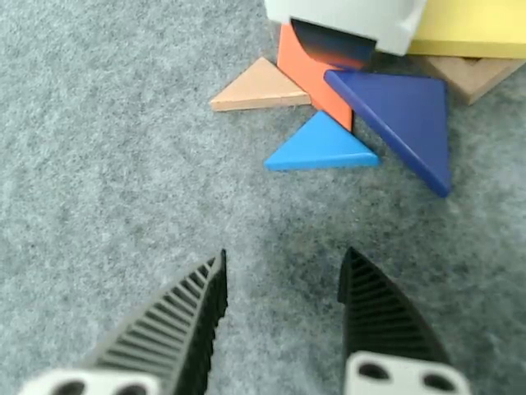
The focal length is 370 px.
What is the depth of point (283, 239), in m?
0.146
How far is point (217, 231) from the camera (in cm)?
15.6
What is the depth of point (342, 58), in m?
0.127
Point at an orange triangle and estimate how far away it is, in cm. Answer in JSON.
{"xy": [302, 69], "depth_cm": 15.8}
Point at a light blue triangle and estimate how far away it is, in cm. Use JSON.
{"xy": [322, 144], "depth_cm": 14.5}
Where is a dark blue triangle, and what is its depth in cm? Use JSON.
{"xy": [404, 107], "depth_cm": 13.3}
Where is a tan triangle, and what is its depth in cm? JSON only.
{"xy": [261, 86], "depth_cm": 16.1}
